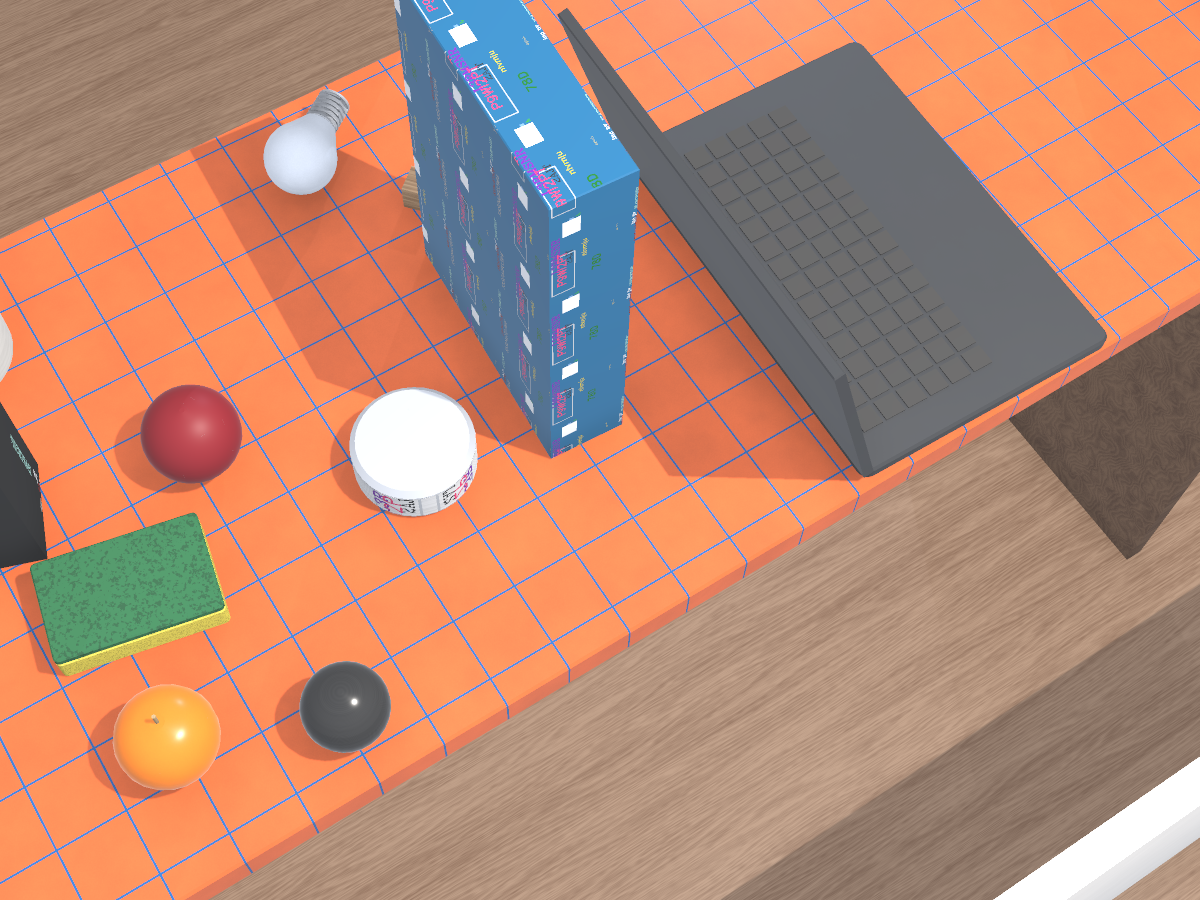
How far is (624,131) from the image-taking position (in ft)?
3.90

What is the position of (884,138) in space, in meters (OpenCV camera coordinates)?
(0.216, -0.237, 1.303)

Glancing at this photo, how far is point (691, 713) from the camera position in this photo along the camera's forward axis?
73.17 inches

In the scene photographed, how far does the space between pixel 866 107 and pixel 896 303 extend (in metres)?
0.18

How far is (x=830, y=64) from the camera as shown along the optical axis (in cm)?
133.5

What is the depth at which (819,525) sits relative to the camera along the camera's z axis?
1.18 metres

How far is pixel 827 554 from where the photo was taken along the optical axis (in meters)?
1.95

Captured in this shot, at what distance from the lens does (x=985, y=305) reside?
1237 mm

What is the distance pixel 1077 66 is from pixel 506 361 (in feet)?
1.75

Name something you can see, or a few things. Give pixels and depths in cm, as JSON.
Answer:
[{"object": "bulb", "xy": [307, 146], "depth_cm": 124.1}, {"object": "sponge", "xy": [129, 594], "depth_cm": 110.4}]

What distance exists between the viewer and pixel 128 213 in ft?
4.17

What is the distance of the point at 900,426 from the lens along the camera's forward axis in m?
1.19

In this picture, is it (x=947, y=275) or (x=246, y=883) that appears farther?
(x=246, y=883)

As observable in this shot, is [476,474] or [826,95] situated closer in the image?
[476,474]

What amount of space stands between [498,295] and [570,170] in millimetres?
193

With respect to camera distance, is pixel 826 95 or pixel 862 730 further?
pixel 862 730

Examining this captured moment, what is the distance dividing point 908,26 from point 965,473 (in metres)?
0.75

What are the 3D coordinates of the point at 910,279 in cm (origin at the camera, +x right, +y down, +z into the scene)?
(22.5, -12.4, 124.5)
